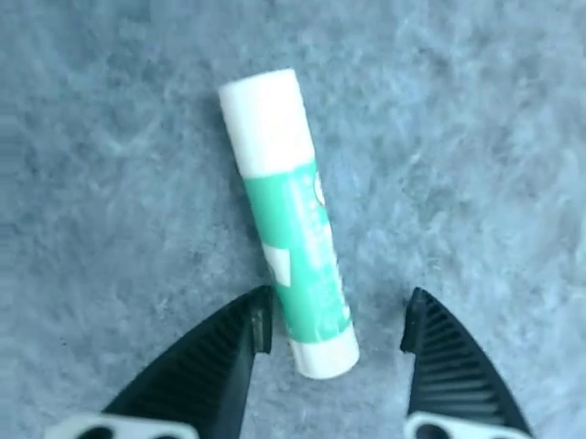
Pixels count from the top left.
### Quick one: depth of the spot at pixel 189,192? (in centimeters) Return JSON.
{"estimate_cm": 12.0}

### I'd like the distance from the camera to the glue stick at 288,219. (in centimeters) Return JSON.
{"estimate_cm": 10.6}

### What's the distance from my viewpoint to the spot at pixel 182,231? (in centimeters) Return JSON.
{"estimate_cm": 12.4}

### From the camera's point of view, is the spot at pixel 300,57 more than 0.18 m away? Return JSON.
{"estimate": false}

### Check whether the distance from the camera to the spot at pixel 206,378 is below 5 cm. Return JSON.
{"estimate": false}

